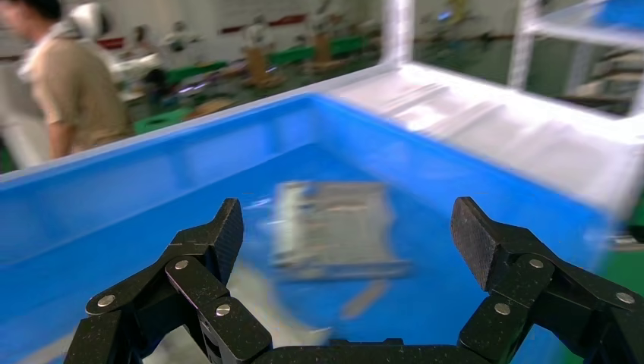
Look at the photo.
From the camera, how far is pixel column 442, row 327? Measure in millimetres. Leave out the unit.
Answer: 273
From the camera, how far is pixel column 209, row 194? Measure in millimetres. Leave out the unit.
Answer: 424
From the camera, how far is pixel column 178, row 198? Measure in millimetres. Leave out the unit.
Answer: 417
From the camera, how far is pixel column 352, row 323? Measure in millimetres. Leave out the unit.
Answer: 280
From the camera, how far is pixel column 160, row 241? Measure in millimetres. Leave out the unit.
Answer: 357
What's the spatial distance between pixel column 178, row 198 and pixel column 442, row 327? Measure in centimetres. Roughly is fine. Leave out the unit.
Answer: 33
